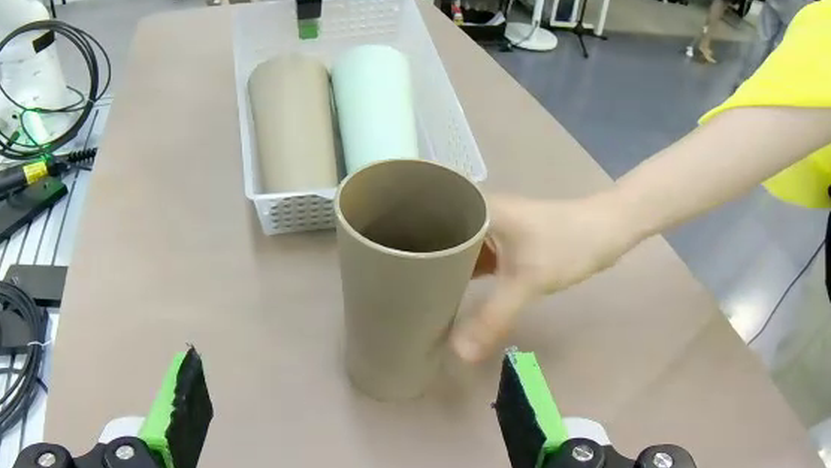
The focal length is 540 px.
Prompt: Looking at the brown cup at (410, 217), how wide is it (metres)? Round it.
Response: 0.07 m.

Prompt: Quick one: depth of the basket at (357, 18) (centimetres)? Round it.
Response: 62 cm.

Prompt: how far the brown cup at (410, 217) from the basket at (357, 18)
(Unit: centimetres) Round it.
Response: 35 cm.

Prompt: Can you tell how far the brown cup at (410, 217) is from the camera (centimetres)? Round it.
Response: 35 cm.

